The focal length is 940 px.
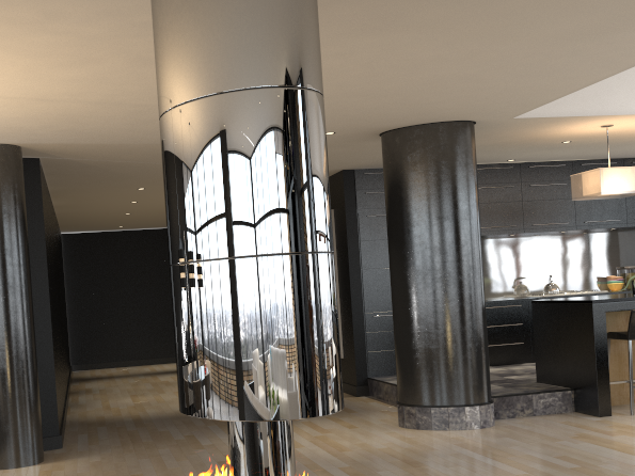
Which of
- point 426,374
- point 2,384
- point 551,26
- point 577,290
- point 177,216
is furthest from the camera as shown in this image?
point 577,290

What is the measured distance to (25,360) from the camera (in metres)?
7.86

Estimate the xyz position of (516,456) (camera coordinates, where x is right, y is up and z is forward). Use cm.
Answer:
(148, -163, 698)

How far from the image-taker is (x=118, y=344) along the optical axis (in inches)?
732

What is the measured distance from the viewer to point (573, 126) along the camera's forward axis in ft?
30.6

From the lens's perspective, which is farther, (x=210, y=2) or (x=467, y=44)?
(x=467, y=44)

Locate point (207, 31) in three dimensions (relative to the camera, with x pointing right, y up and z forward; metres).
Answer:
(-0.40, 0.74, 3.45)

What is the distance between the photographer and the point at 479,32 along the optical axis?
548 cm

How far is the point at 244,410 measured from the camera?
335 centimetres

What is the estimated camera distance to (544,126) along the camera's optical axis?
361 inches

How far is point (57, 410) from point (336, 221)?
4475 millimetres

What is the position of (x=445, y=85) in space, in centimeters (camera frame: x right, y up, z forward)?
(92, 109, 691)

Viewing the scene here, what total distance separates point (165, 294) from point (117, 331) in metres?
1.22

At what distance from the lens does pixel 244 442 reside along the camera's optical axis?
11.8ft

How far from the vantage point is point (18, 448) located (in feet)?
25.4

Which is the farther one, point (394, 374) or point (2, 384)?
point (394, 374)

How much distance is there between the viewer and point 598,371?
28.2ft

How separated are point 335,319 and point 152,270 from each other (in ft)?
51.6

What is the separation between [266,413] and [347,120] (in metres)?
4.98

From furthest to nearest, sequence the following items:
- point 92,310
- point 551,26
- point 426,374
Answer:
1. point 92,310
2. point 426,374
3. point 551,26

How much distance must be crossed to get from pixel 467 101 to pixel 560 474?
9.84 ft

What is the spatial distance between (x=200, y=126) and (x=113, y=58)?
7.08ft

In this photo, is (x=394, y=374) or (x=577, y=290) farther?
(x=577, y=290)
